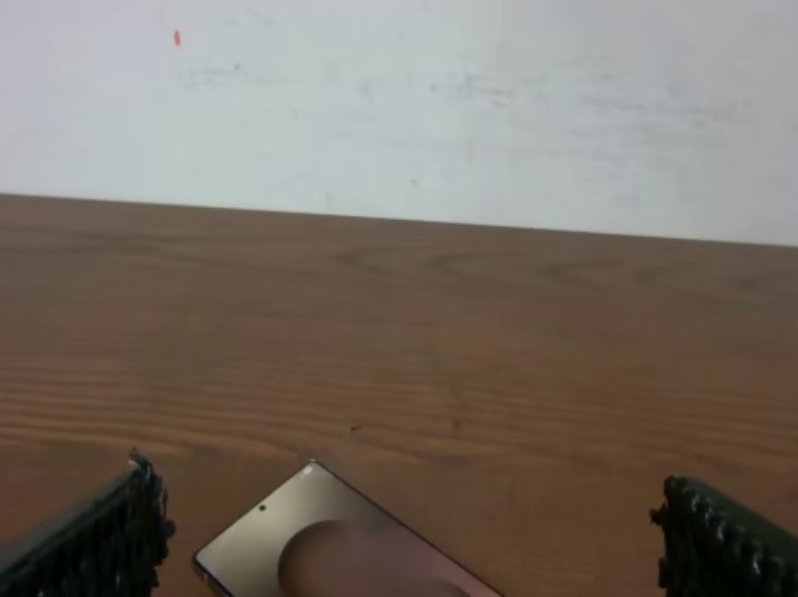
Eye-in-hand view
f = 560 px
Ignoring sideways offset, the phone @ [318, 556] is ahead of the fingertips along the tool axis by 4.3 inches.
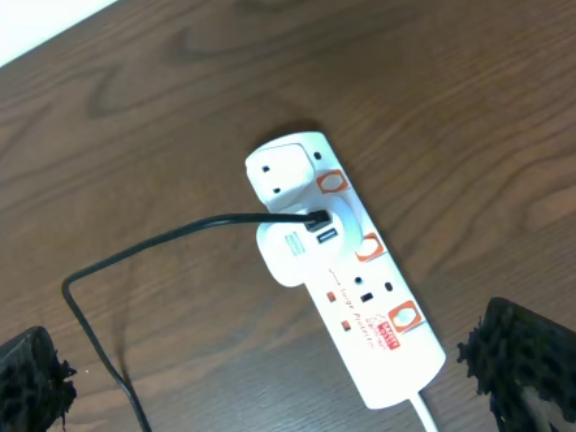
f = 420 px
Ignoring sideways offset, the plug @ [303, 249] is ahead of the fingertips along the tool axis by 6.8 inches.
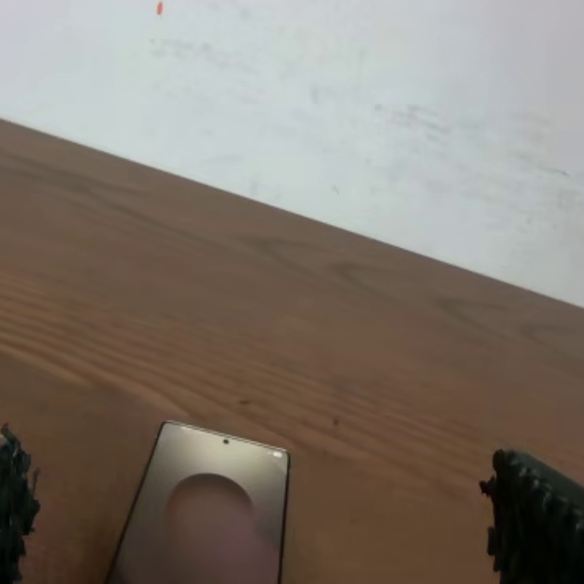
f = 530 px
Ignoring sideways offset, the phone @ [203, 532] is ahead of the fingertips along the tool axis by 4.2 inches.
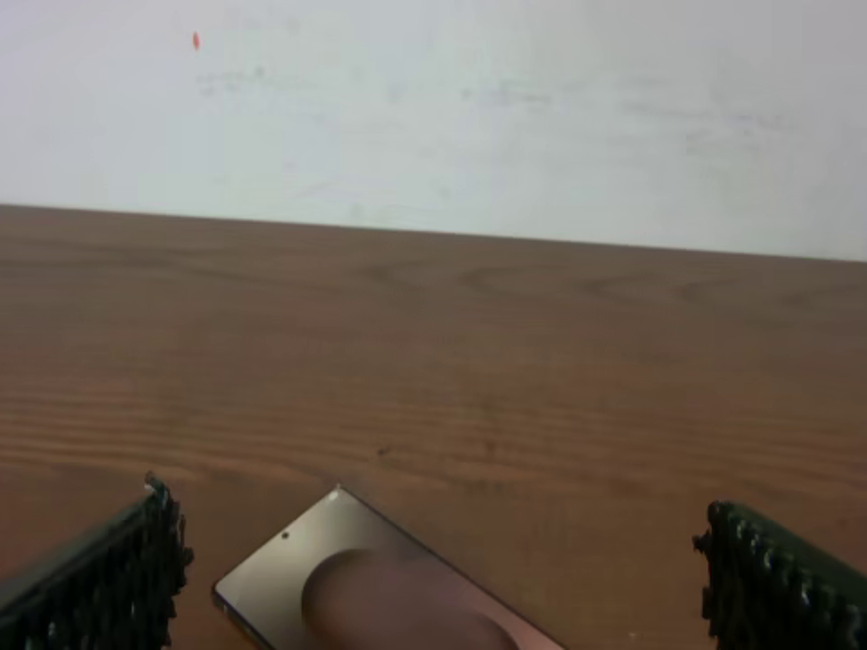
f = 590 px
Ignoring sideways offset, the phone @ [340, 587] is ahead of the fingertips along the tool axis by 4.2 inches.
